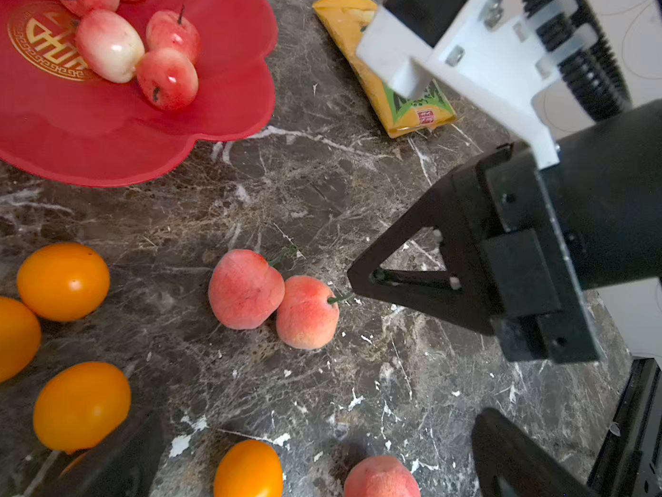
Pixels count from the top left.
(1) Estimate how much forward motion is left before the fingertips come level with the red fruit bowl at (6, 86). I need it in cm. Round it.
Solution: 13 cm
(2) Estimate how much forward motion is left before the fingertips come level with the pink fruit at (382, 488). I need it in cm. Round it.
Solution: 3 cm
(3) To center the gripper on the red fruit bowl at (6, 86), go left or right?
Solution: left
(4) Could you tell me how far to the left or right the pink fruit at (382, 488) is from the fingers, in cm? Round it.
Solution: right by 4 cm
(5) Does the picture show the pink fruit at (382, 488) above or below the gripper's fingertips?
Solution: below
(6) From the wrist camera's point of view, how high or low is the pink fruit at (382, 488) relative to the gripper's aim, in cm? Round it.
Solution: down by 10 cm
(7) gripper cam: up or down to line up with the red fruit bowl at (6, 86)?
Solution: up
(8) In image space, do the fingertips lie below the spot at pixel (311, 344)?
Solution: yes
